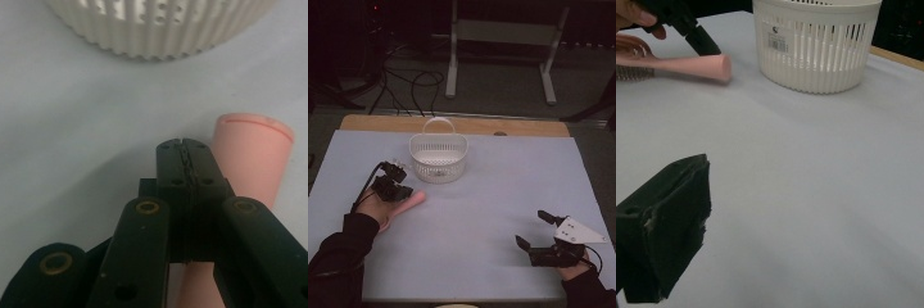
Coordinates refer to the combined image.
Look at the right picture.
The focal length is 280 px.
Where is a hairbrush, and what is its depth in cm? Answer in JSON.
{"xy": [634, 61], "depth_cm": 34.1}
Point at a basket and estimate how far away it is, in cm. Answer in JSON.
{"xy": [815, 44], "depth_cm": 30.2}
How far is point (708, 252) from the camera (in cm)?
17.4
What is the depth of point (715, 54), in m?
0.353
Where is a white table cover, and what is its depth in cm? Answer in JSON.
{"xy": [847, 159], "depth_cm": 24.9}
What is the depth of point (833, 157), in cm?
25.2
